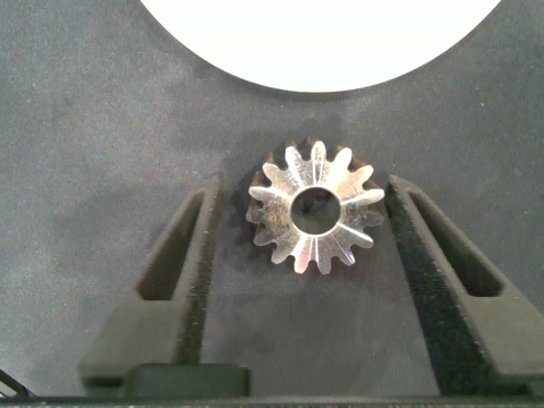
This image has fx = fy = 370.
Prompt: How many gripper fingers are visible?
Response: Two gripper fingers are visible.

Prompt: Are the camera and the planetary gear near (315,209) less than 200 mm apart? True or false?
Response: True

Prompt: Of the disc near (321,41) and the spot at pixel (20,342), which one is farther from the camera?
Response: The spot at pixel (20,342)

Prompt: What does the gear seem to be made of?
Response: It seems to be made of shiny metal.

Prompt: How far does the camera sit from the spot at pixel (458,116)? Use mm.
Response: 125 mm

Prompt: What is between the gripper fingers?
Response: A small toothed gear is between the gripper fingers.

